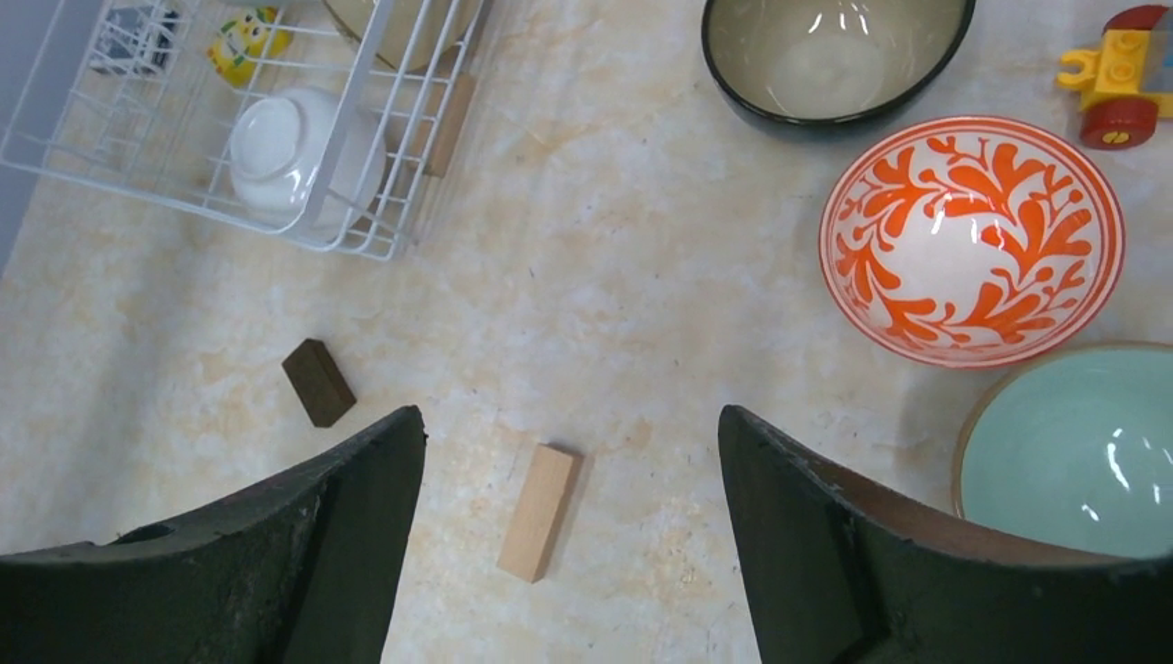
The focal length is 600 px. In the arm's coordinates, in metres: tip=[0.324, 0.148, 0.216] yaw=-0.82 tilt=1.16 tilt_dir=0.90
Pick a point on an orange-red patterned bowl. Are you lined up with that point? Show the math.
Orange-red patterned bowl: at (971, 234)
Going straight down, the gripper lands at: (699, 464)
Offset right in the picture ≈ 0.144 m
Offset up in the picture ≈ 0.106 m
Picture right, in the arm's axes = (cos(yaw), sin(yaw)) = (cos(-0.82), sin(-0.82)) = (0.682, -0.731)
Picture up, in the arm's axes = (-sin(yaw), cos(yaw)) = (0.731, 0.682)
Move = offset right × picture right + offset up × picture up = 0.144 × (0.682, -0.731) + 0.106 × (0.731, 0.682) = (0.176, -0.033) m
Goal = tip + move = (0.324, 0.148) + (0.176, -0.033) = (0.500, 0.115) m
Distance to move = √(0.176² + (-0.033)²) = 0.179 m
Lined up (within 0.02 m)? 0.179 ≥ 0.02, so no
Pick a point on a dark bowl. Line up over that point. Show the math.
Dark bowl: at (820, 62)
Going straight down, the gripper lands at: (699, 464)
Offset right in the picture ≈ 0.085 m
Offset up in the picture ≈ 0.219 m
Picture right, in the arm's axes = (cos(yaw), sin(yaw)) = (cos(-0.82), sin(-0.82)) = (0.682, -0.731)
Picture up, in the arm's axes = (-sin(yaw), cos(yaw)) = (0.731, 0.682)
Move = offset right × picture right + offset up × picture up = 0.085 × (0.682, -0.731) + 0.219 × (0.731, 0.682) = (0.218, 0.087) m
Goal = tip + move = (0.324, 0.148) + (0.218, 0.087) = (0.542, 0.235) m
Distance to move = √(0.218² + 0.087²) = 0.235 m
Lined up before moving (within 0.02 m)? 0.235 ≥ 0.02, so no
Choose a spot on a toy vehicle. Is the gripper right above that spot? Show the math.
Toy vehicle: at (1122, 82)
Going straight down, the gripper lands at: (699, 464)
Offset right in the picture ≈ 0.210 m
Offset up in the picture ≈ 0.165 m
Picture right, in the arm's axes = (cos(yaw), sin(yaw)) = (cos(-0.82), sin(-0.82)) = (0.682, -0.731)
Picture up, in the arm's axes = (-sin(yaw), cos(yaw)) = (0.731, 0.682)
Move = offset right × picture right + offset up × picture up = 0.210 × (0.682, -0.731) + 0.165 × (0.731, 0.682) = (0.264, -0.041) m
Goal = tip + move = (0.324, 0.148) + (0.264, -0.041) = (0.588, 0.107) m
Distance to move = √(0.264² + (-0.041)²) = 0.267 m
Lined up (within 0.02 m)? 0.267 ≥ 0.02, so no
